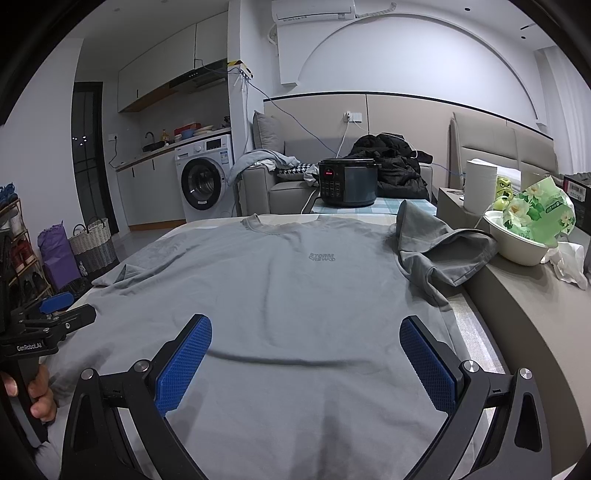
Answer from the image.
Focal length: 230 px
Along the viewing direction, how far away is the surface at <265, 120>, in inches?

Its depth is about 72.5 in.

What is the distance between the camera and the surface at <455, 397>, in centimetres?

Approximately 5.1 cm.

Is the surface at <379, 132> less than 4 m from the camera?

yes

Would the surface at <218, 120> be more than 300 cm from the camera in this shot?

no

